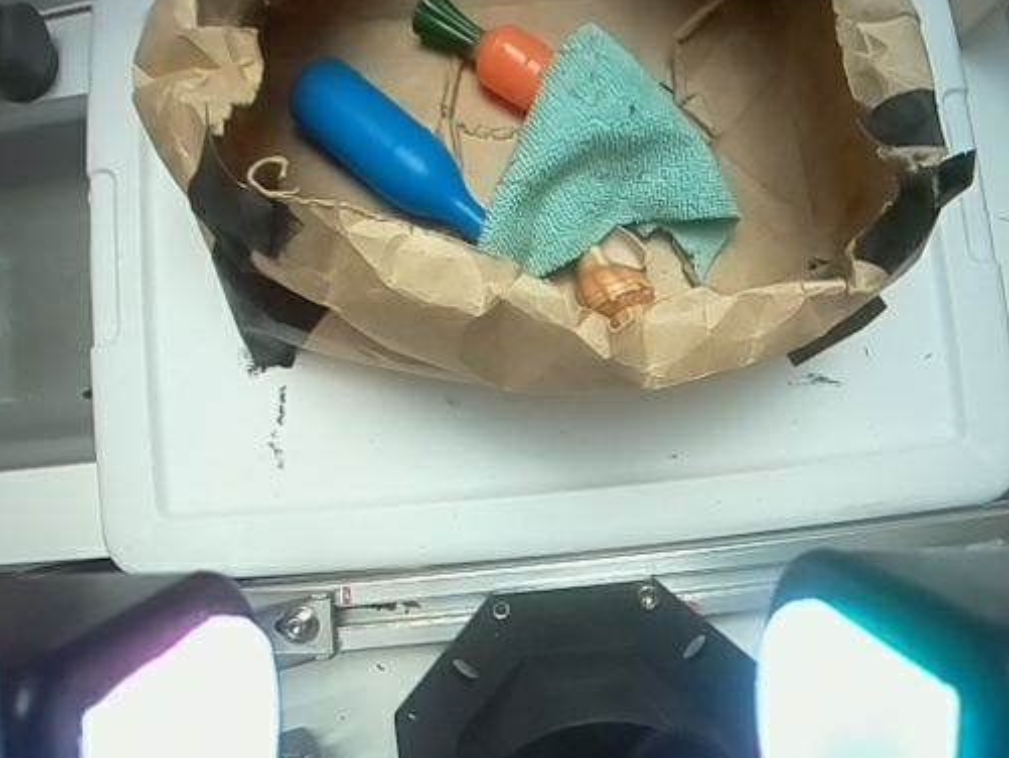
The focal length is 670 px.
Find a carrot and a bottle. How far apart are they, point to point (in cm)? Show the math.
Carrot: pixel (494, 55), depth ≈ 29.5 cm
Bottle: pixel (383, 150), depth ≈ 28.0 cm
Gap across the image ≈ 6.7 cm
Depth gap = 29.5 − 28.0 = 1.5 cm
Total distance = √(gap across the image² + depth gap²) = √(6.7² + 1.5²) = 6.9 cm
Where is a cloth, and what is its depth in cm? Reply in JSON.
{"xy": [611, 170], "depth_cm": 27.7}
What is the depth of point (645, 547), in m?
0.291
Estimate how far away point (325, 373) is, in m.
0.298
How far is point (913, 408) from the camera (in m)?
0.294
